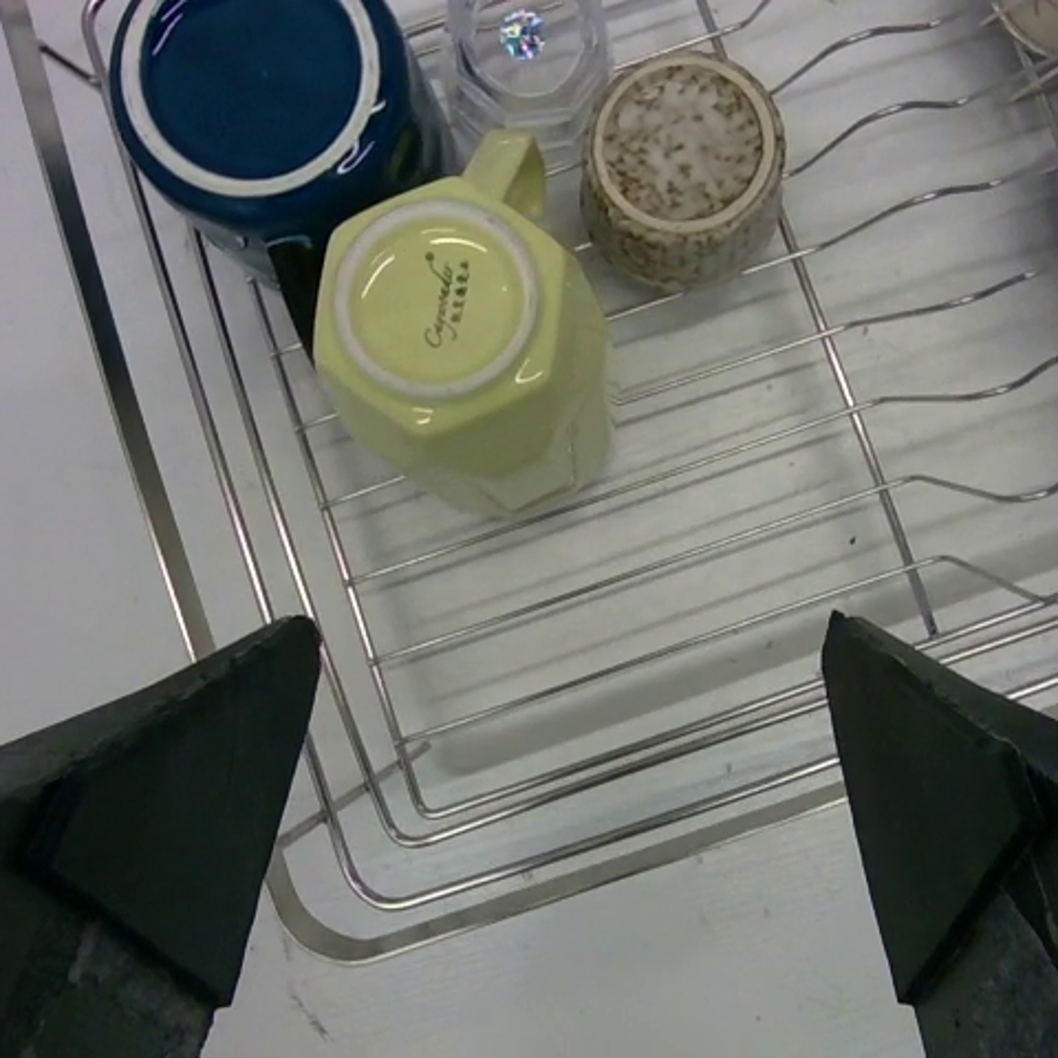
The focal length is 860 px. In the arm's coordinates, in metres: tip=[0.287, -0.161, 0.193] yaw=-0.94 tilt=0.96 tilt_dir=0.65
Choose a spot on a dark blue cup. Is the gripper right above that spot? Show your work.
Dark blue cup: pixel (272, 115)
Where the gripper would land: (595, 657)
Offset right in the picture ~ -0.086 m
Offset up in the picture ~ 0.148 m
Picture right, in the arm's axes = (cos(yaw), sin(yaw)) = (cos(-0.94), sin(-0.94)) = (0.590, -0.808)
Picture up, in the arm's axes = (-sin(yaw), cos(yaw)) = (0.808, 0.590)
Move = offset right * picture right + offset up * picture up = -0.086 * (0.590, -0.808) + 0.148 * (0.808, 0.590) = (0.069, 0.157) m
Goal = tip + move = (0.287, -0.161) + (0.069, 0.157) = (0.356, -0.004) m
Distance to move = sqrt(0.069**2 + 0.157**2) = 0.171 m
Lined up (within 0.02 m)? 0.171 >= 0.02, so no
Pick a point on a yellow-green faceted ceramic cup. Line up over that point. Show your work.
Yellow-green faceted ceramic cup: pixel (461, 342)
Where the gripper would land: (595, 657)
Offset right in the picture ~ -0.028 m
Offset up in the picture ~ 0.075 m
Picture right, in the arm's axes = (cos(yaw), sin(yaw)) = (cos(-0.94), sin(-0.94)) = (0.590, -0.808)
Picture up, in the arm's axes = (-sin(yaw), cos(yaw)) = (0.808, 0.590)
Move = offset right * picture right + offset up * picture up = -0.028 * (0.590, -0.808) + 0.075 * (0.808, 0.590) = (0.044, 0.067) m
Goal = tip + move = (0.287, -0.161) + (0.044, 0.067) = (0.331, -0.094) m
Distance to move = sqrt(0.044**2 + 0.067**2) = 0.080 m
Lined up already (within 0.02 m)? 0.080 >= 0.02, so no
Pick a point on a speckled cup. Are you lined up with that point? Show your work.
Speckled cup: pixel (682, 177)
Where the gripper would land: (595, 657)
Offset right in the picture ~ 0.028 m
Offset up in the picture ~ 0.153 m
Picture right, in the arm's axes = (cos(yaw), sin(yaw)) = (cos(-0.94), sin(-0.94)) = (0.590, -0.808)
Picture up, in the arm's axes = (-sin(yaw), cos(yaw)) = (0.808, 0.590)
Move = offset right * picture right + offset up * picture up = 0.028 * (0.590, -0.808) + 0.153 * (0.808, 0.590) = (0.140, 0.068) m
Goal = tip + move = (0.287, -0.161) + (0.140, 0.068) = (0.427, -0.093) m
Distance to move = sqrt(0.140**2 + 0.068**2) = 0.156 m
Lined up (within 0.02 m)? 0.156 >= 0.02, so no
